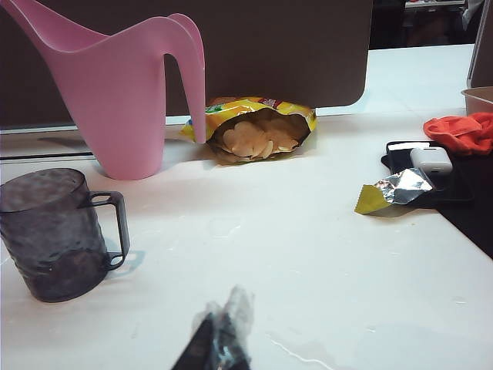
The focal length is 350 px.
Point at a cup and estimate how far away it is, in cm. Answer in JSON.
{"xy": [50, 227], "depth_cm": 27.9}
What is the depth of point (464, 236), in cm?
35.3
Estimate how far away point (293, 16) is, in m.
0.59
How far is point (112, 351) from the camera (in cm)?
26.5
